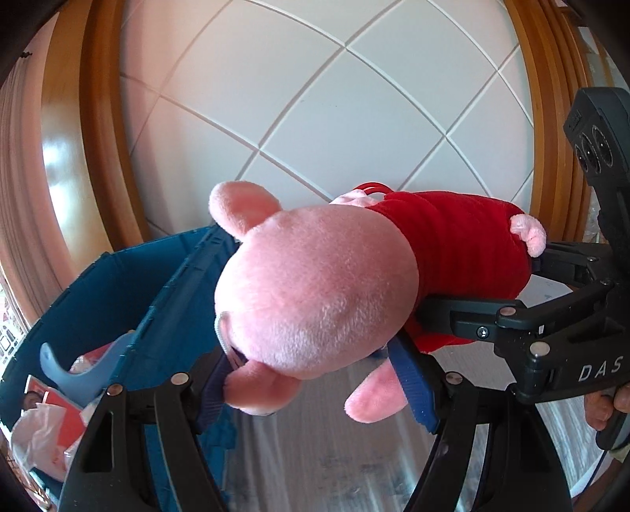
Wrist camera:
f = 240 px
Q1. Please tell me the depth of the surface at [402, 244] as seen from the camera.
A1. About 9.7 cm

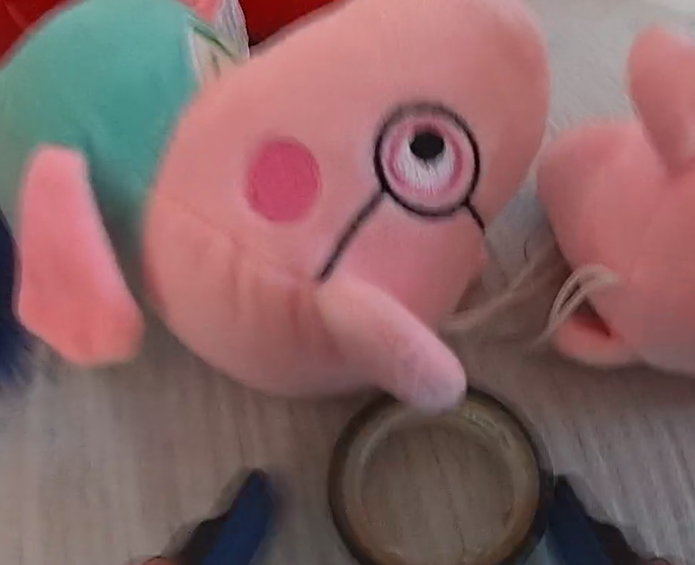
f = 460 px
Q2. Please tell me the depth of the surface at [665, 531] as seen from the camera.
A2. About 9.9 cm

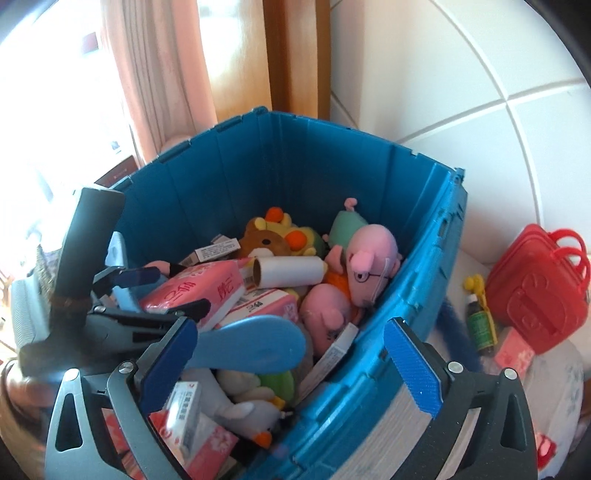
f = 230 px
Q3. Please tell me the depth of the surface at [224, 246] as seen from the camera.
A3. About 35.8 cm

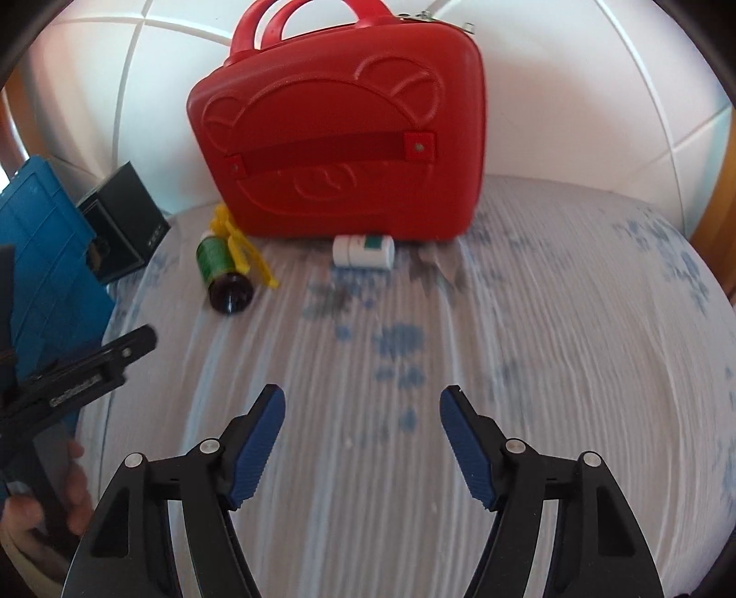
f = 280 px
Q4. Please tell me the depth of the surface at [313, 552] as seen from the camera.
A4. About 15.0 cm

